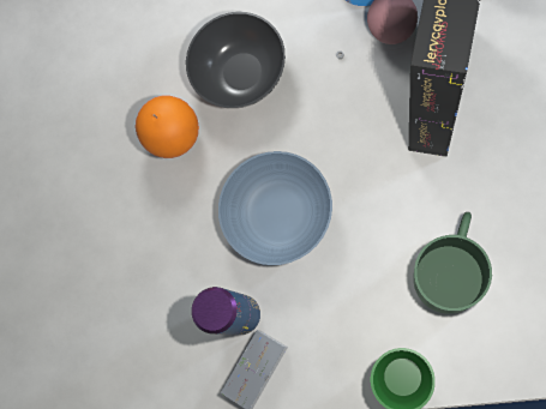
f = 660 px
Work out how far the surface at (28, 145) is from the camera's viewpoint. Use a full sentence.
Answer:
The distance between the lens and the surface at (28, 145) is 98.2 cm.
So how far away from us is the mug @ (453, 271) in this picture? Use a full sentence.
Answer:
The mug @ (453, 271) lies at roughly 82.6 cm from the camera.
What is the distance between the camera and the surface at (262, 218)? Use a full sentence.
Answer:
Seen from the camera, the surface at (262, 218) lies at a depth of 88.8 cm.
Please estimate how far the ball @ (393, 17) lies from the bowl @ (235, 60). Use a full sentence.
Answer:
The straight-line distance between the ball @ (393, 17) and the bowl @ (235, 60) is 22.9 cm.
